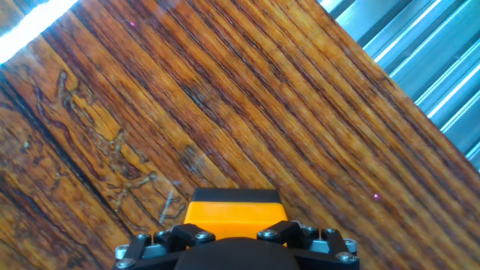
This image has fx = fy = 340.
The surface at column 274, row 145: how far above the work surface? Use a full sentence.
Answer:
Relative to the work surface, the height of the surface at column 274, row 145 is 0.0 cm.
